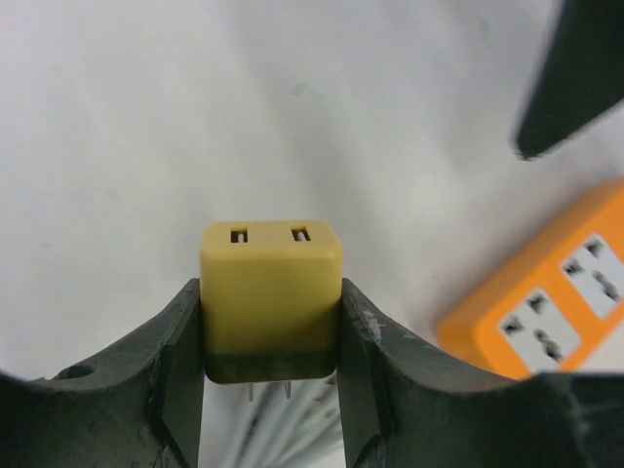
What is the Euclidean distance between point [523, 218] and point [580, 112]?
A: 11.0cm
B: 16.3cm
Answer: A
Next, the distance between point [375, 90] and point [31, 171].
A: 20.4cm
B: 34.5cm
Answer: A
Point [31, 171] is how far from the camera?
A: 89.4cm
B: 10.5cm
C: 21.4cm
D: 43.8cm
Answer: C
How far off is point [580, 112] from whoever took this picture?
A: 16.6cm
B: 33.2cm
Answer: A
the depth at point [201, 19]?
A: 25.0cm
B: 14.3cm
C: 43.8cm
D: 76.7cm
Answer: A
Point [375, 90]: less than 14cm from camera?
A: No
B: Yes
Answer: A
Please report the distance between the lens and point [260, 225].
A: 12.8cm
B: 18.6cm
Answer: A
